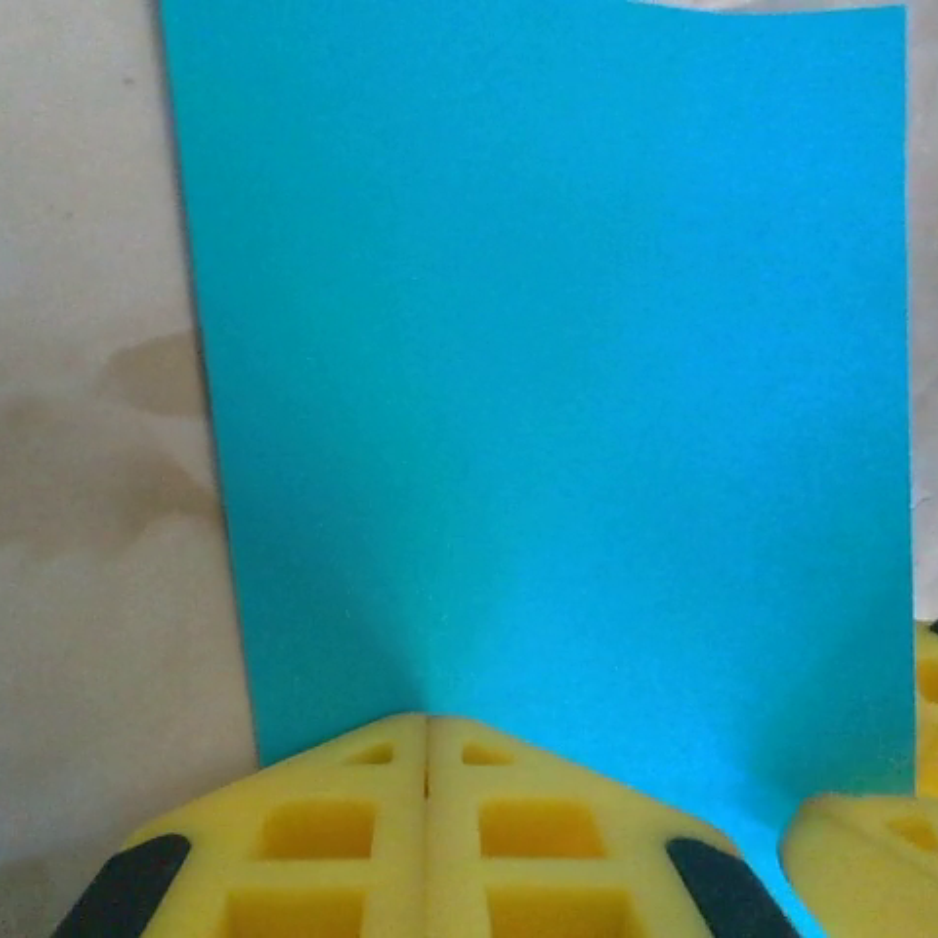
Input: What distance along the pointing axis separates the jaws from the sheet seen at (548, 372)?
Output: 0.012 m
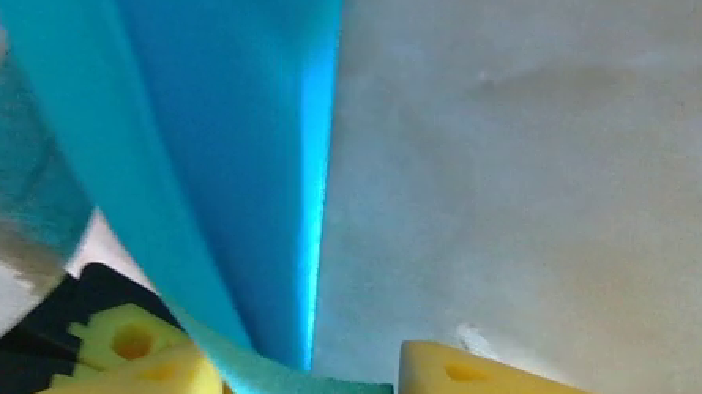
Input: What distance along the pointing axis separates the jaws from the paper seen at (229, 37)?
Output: 0.038 m
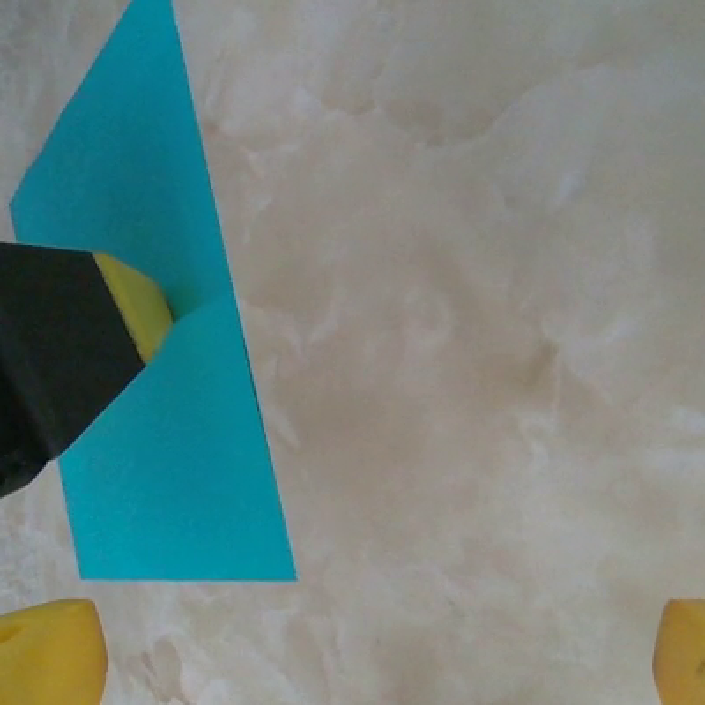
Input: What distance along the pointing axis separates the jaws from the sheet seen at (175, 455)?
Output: 0.141 m
